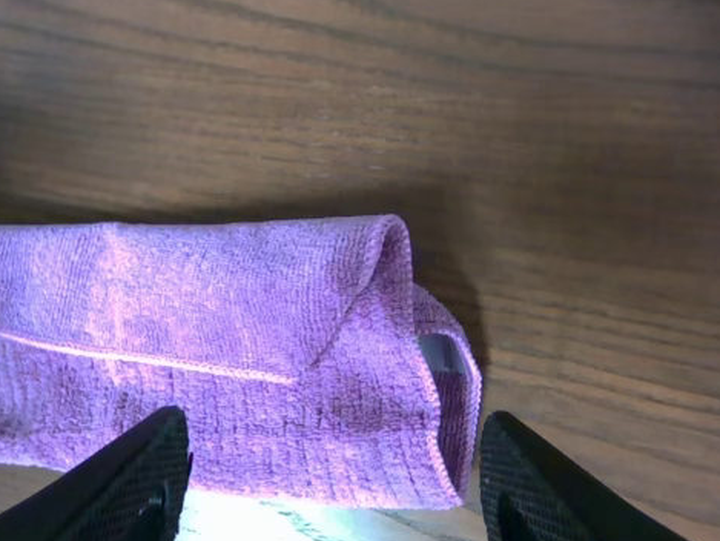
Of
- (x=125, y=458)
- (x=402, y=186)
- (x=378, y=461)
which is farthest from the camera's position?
(x=402, y=186)

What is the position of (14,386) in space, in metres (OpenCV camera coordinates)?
(-0.156, 0.053, 0.215)

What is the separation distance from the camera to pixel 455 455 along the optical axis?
18.2cm

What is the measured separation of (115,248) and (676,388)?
0.696 ft

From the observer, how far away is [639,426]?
0.178 m

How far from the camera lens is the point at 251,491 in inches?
7.21

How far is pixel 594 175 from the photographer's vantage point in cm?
18.8

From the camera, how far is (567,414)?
182 millimetres

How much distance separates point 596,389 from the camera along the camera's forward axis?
181 millimetres

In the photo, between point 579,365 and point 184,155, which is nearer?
point 579,365

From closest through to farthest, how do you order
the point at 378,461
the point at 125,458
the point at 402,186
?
the point at 125,458 < the point at 378,461 < the point at 402,186

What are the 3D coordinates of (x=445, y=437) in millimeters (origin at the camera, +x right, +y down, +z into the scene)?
(30, 60, 180)

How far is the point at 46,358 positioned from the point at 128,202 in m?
0.079

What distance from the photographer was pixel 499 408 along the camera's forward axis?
18.7 cm

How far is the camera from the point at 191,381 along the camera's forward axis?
19.5 centimetres

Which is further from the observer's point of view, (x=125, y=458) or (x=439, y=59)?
(x=439, y=59)

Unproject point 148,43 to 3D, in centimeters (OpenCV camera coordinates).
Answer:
(-10.1, -10.8, 23.1)

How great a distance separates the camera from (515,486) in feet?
0.268

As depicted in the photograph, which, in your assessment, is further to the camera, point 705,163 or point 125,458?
point 705,163

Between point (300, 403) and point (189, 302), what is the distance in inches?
2.21

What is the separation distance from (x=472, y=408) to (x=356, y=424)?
0.138ft

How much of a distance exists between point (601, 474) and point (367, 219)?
12.1 centimetres

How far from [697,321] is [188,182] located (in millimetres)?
206
